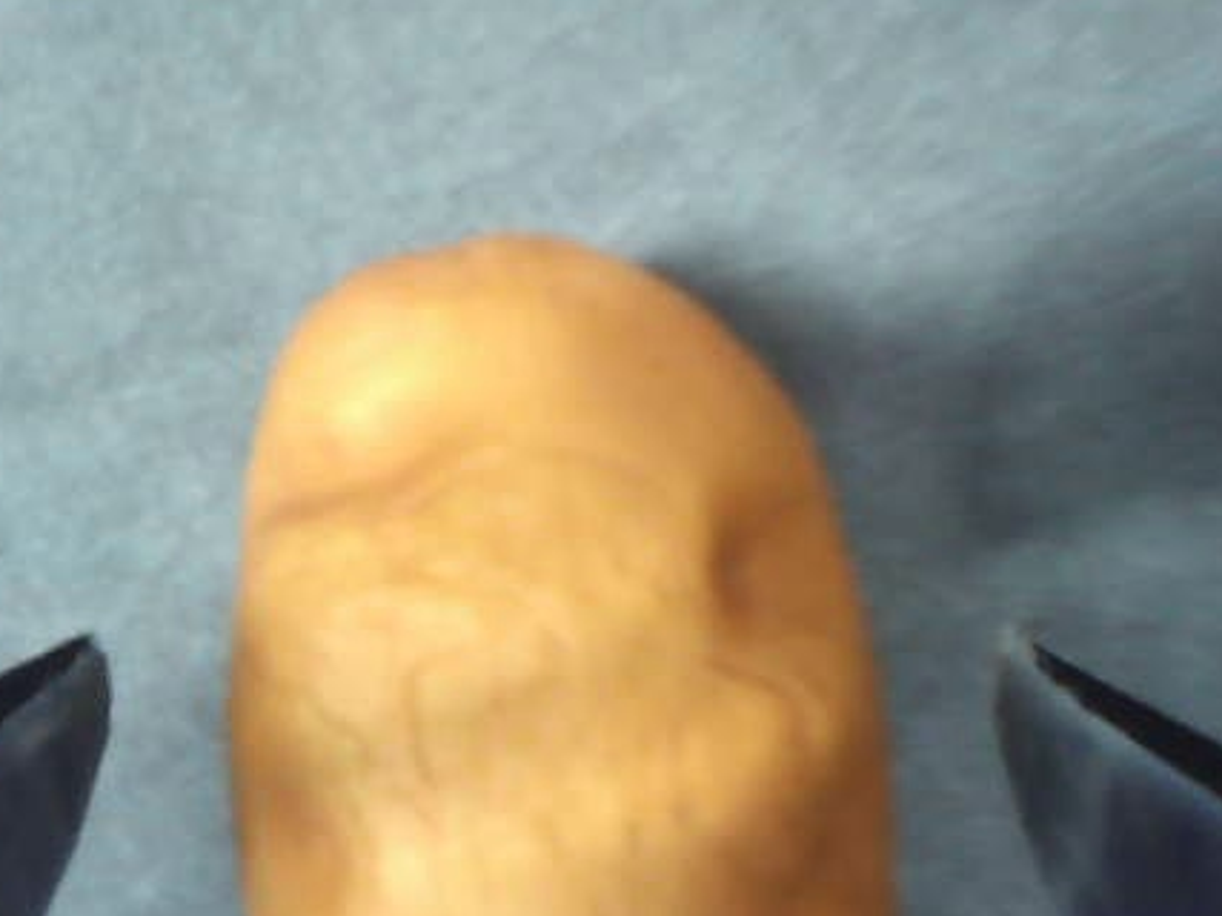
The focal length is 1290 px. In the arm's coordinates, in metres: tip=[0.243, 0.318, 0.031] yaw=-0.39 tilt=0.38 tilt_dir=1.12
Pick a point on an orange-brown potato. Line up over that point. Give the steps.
Orange-brown potato: at (553, 654)
Where the gripper would land: (574, 668)
Offset right in the picture ≈ -0.002 m
Offset up in the picture ≈ 0.009 m
Picture right, in the arm's axes = (cos(yaw), sin(yaw)) = (cos(-0.39), sin(-0.39)) = (0.925, -0.380)
Picture up, in the arm's axes = (-sin(yaw), cos(yaw)) = (0.380, 0.925)
Move = offset right · picture right + offset up · picture up = -0.002 · (0.925, -0.380) + 0.009 · (0.380, 0.925) = (0.002, 0.009) m
New position = tip + move = (0.243, 0.318) + (0.002, 0.009) = (0.245, 0.327) m
Distance to move = √(0.002² + 0.009²) = 0.009 m
Lined up to begin with (within 0.02 m)? 0.009 < 0.02, so yes
